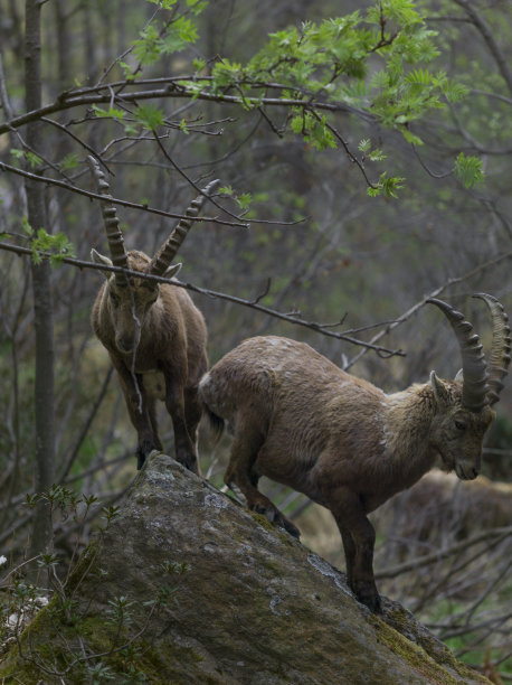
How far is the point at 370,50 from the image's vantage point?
7973mm

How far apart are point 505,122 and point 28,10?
615 inches

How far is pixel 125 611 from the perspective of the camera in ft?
29.1

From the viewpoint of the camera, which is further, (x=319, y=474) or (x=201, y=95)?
(x=319, y=474)

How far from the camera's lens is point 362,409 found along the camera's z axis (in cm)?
1173

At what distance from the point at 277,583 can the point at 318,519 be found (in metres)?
20.2

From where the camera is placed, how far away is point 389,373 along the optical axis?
2405 centimetres

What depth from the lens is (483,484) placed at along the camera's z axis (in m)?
30.8

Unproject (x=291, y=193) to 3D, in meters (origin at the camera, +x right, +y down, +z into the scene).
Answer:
(0.56, -2.37, 26.14)

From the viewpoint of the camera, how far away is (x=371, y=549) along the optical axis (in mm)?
10867

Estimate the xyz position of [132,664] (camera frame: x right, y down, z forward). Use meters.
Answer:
(-0.67, 1.73, 8.87)

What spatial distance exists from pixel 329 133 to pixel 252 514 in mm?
3024

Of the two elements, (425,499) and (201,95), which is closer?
(201,95)

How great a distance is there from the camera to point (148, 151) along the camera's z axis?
93.9 ft

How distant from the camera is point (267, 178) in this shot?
91.9ft

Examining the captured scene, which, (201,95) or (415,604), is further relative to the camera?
(415,604)

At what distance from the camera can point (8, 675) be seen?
28.2 ft

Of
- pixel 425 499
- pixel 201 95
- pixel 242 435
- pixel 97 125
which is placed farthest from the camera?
pixel 425 499

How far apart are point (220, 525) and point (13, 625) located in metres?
1.39

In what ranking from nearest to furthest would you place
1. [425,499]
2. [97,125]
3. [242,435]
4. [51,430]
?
[242,435] < [51,430] < [97,125] < [425,499]

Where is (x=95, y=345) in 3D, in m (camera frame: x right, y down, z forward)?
(-3.05, 0.05, 31.34)

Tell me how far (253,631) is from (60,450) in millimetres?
13979

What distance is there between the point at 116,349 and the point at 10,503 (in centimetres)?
584
